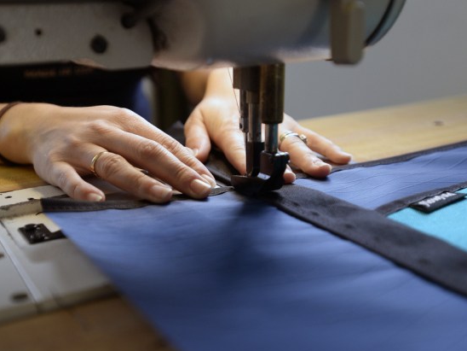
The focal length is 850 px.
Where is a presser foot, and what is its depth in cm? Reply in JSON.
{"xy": [263, 176], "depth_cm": 66.9}
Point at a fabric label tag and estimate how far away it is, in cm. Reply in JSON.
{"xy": [437, 201], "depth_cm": 60.9}
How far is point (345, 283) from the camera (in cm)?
50.7
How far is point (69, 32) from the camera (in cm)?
51.6
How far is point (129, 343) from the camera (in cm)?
47.7
